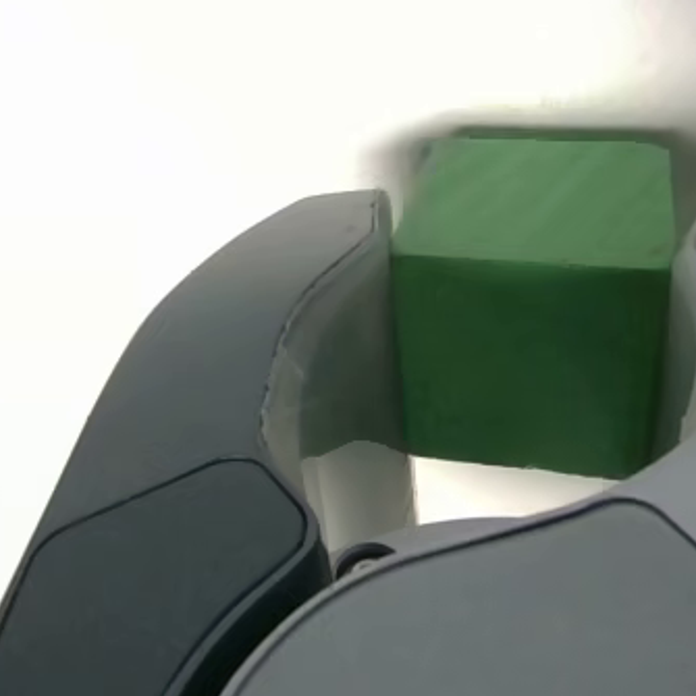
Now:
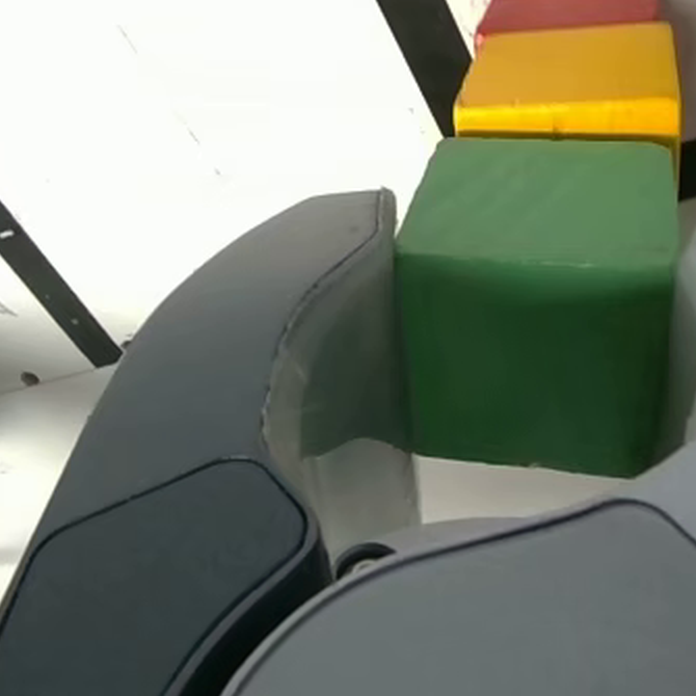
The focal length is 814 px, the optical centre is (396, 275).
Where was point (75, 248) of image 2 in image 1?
out of view
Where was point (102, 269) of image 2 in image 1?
out of view
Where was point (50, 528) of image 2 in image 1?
on the gripper
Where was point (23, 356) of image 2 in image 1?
out of view
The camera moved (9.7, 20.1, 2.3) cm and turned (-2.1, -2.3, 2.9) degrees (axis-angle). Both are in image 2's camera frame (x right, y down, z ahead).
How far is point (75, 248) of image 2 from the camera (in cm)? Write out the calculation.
In image 1: out of view, so can't triangulate
Depth by eye ≈ 30.7 cm
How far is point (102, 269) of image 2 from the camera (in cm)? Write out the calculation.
In image 1: out of view, so can't triangulate
Depth by eye ≈ 31.0 cm
